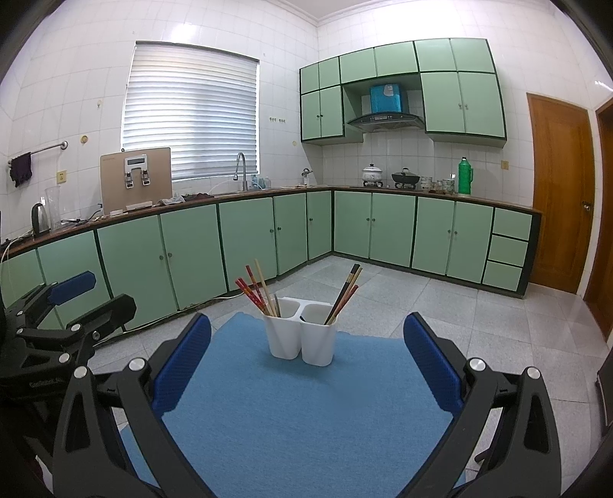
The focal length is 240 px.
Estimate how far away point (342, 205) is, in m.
2.49
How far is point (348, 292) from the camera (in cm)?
45.4
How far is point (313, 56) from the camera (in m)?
2.52
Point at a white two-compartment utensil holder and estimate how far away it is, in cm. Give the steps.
Position in the image: (288, 334)
Endpoints: (265, 326), (335, 336)
Size in the image = sqrt((335 - 265)**2 + (336 - 326)**2) = 71 px
Actual size ~ 14.1 cm
Depth = focal length * actual size / size in the image = 240 * 14.1 / 71 = 47.7 cm
